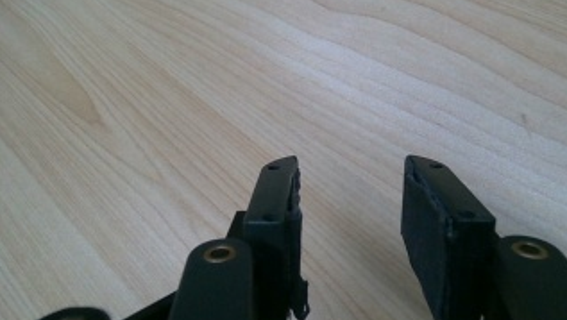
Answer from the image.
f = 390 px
What's the 3D distance pixel column 516, row 179 to pixel column 67, row 215 in cm?
Answer: Approximately 18.2cm.
Give the depth of pixel column 555, row 272 relative to the camera. In cm, please.
Answer: Approximately 5.8cm.
Say the depth of pixel column 199, row 183. In cm, please.
Answer: Approximately 16.3cm.
